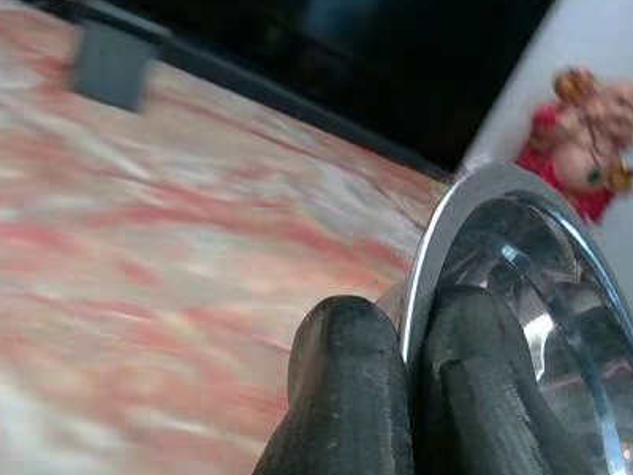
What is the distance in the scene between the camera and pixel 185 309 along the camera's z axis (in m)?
0.368

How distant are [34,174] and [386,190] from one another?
1.432ft

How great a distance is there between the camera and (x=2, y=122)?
48.0 centimetres

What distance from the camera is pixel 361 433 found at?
0.202ft

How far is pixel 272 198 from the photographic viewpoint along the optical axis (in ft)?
1.912

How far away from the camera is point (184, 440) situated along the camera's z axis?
0.277 m

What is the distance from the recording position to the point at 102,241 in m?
0.395

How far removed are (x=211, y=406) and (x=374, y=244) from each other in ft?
1.037

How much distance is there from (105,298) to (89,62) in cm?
33.3

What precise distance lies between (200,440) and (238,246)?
20.5cm

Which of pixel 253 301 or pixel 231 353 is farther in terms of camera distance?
pixel 253 301

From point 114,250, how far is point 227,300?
72 mm

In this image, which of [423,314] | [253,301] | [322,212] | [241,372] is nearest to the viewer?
[423,314]

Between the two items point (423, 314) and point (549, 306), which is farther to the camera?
point (549, 306)

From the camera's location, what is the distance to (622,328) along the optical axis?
17.9 cm

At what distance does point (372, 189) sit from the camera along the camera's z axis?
75.7cm

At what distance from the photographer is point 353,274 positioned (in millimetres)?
511

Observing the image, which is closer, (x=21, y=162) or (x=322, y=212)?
(x=21, y=162)

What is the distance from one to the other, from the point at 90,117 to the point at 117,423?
35.9 centimetres

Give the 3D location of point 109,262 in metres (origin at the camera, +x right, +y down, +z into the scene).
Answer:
(-0.119, 0.015, 0.377)

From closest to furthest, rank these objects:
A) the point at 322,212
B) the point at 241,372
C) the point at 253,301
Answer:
1. the point at 241,372
2. the point at 253,301
3. the point at 322,212

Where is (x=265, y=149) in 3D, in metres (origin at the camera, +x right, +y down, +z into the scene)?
(-0.054, -0.094, 0.701)

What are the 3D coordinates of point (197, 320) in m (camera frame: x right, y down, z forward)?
(-0.067, 0.047, 0.363)
